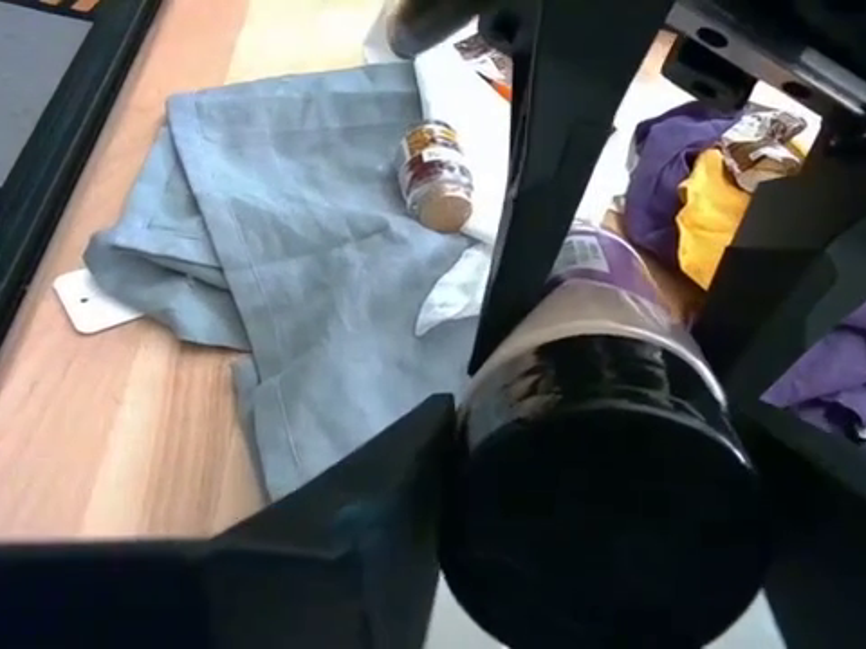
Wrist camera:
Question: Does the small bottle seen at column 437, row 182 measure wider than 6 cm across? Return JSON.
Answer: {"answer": false}

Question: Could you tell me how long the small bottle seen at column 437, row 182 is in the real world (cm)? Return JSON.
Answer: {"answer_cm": 6.6}

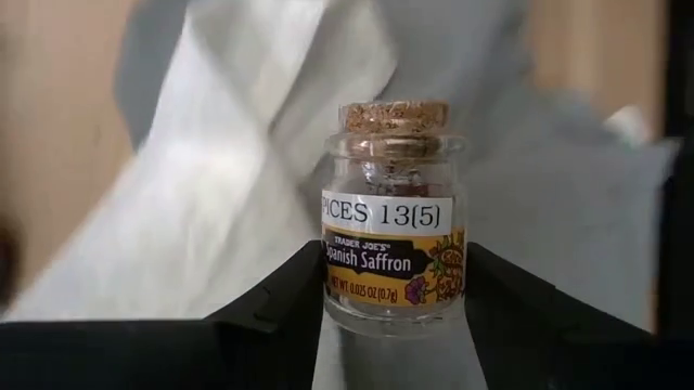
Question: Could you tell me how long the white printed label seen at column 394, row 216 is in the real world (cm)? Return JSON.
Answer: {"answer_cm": 3.4}

